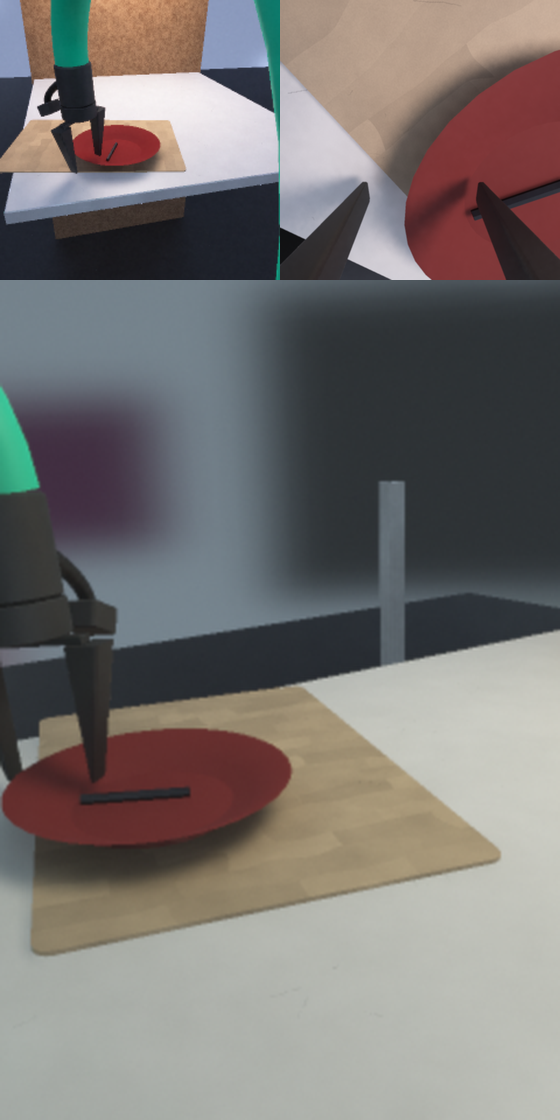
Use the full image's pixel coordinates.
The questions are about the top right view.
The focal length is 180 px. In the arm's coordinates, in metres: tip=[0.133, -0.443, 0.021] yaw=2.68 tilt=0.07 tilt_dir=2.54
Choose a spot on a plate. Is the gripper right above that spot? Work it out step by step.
Plate: pixel (497, 156)
Where the gripper would land: (421, 182)
Error right in the picture ≈ 0.050 m
Error up in the picture ≈ 0.021 m
Picture right, in the arm's axes = (cos(yaw), sin(yaw)) = (cos(2.68), sin(2.68)) = (-0.895, 0.445)
Picture up, in the arm's axes = (-sin(yaw), cos(yaw)) = (-0.445, -0.895)
Move = error right * picture right + error up * picture up = 0.050 * (-0.895, 0.445) + 0.021 * (-0.445, -0.895) = (-0.054, 0.003) m
New position = tip + move = (0.133, -0.443) + (-0.054, 0.003) = (0.079, -0.440) m
Length of the move = sqrt((-0.054)^2 + 0.003^2) = 0.054 m
Lined up (within 0.02 m)? 0.054 >= 0.02, so no
